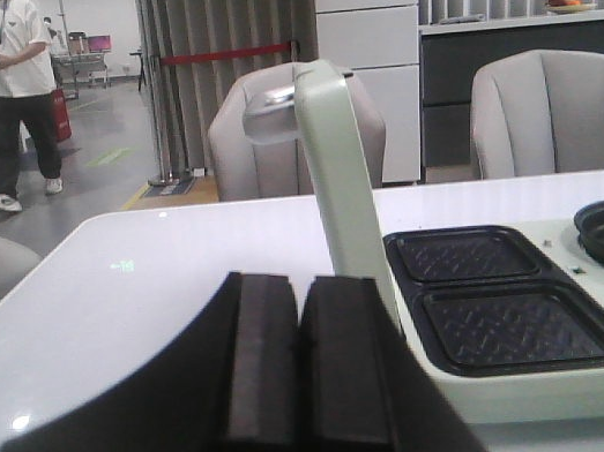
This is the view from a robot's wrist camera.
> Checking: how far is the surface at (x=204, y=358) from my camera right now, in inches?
~3.4 in.
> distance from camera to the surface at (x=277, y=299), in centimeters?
~10.8 cm.
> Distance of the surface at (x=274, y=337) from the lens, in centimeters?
~9.6 cm.
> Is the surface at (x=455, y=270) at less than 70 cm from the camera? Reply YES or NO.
YES.
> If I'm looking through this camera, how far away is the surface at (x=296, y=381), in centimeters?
~8.7 cm.
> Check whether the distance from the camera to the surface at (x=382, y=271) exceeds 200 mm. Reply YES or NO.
YES.
